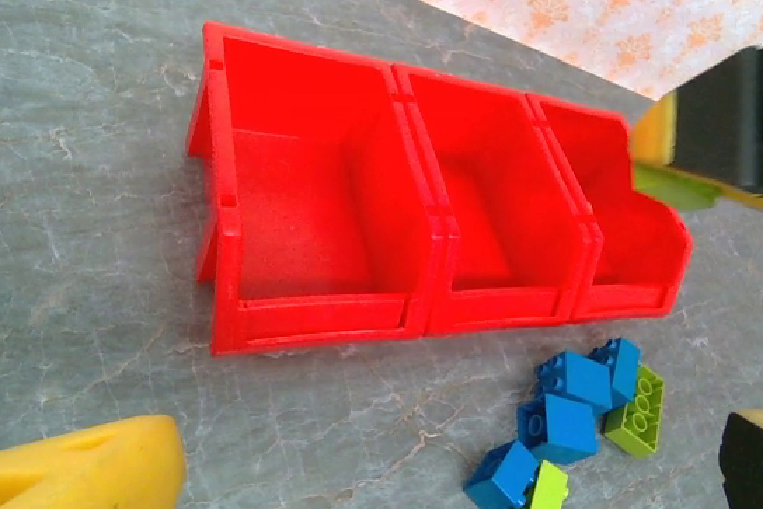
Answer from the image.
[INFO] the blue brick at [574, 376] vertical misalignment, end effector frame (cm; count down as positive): 17.3
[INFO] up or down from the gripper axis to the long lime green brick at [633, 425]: down
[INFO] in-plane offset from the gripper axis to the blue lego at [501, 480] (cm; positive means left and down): (-3.0, 18.1)
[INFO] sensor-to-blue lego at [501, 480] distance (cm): 30.3
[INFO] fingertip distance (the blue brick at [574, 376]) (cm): 29.5
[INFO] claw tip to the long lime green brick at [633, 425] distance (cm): 33.2
